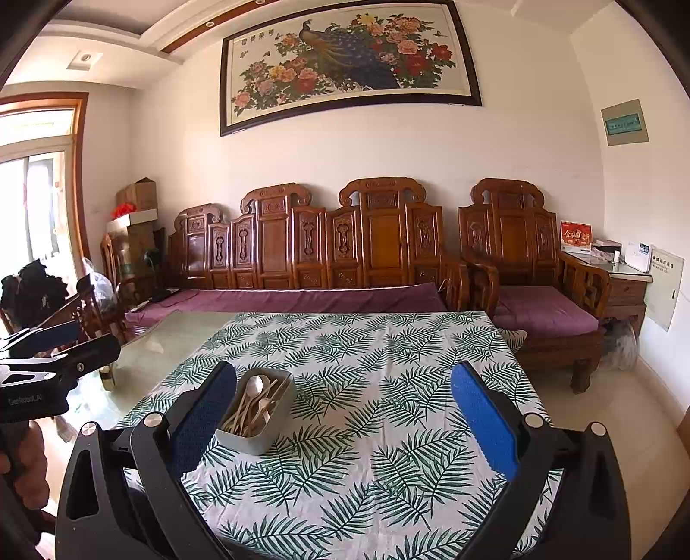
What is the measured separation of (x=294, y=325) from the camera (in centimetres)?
91.1

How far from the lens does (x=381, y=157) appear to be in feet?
4.778

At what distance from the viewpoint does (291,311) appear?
1.303 m

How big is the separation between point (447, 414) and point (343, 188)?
1.387m

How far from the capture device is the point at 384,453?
1.290 ft

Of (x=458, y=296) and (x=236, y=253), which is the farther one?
(x=236, y=253)

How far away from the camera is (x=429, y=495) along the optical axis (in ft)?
0.981

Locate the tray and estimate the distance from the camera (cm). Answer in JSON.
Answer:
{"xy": [244, 443], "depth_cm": 38.4}

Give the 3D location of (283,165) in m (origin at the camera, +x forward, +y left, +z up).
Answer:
(1.586, 0.392, 0.829)

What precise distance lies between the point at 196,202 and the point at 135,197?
610mm

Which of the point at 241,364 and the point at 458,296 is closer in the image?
the point at 241,364

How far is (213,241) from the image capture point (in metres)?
1.782

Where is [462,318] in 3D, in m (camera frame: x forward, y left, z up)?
(0.840, -0.406, -0.095)

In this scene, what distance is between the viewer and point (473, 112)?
1.229 meters

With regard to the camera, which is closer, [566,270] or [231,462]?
[231,462]

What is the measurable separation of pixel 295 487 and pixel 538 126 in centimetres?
210.7

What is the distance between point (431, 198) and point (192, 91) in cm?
211.5

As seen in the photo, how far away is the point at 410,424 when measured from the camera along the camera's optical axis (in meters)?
0.452
